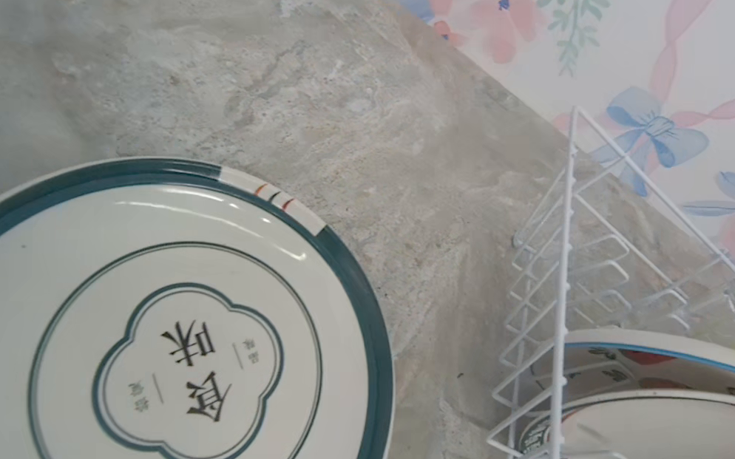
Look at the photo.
depth at the teal-rimmed plate at (110, 371): 236 mm
estimated 3D distance, the spot at (550, 188) to the teal-rimmed plate at (110, 371): 395 mm
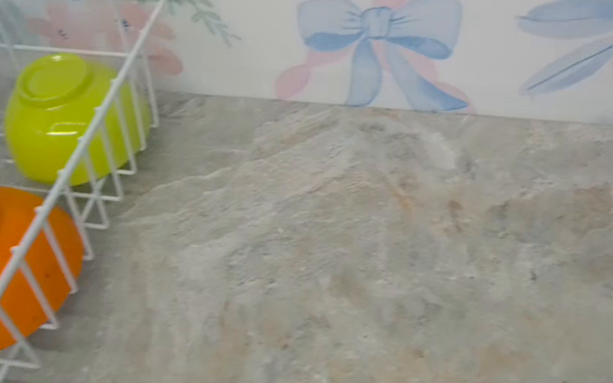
depth at the spot at (345, 351): 363 mm
estimated 3D distance, the lime-green bowl at (66, 115) to the spot at (1, 281): 157 mm
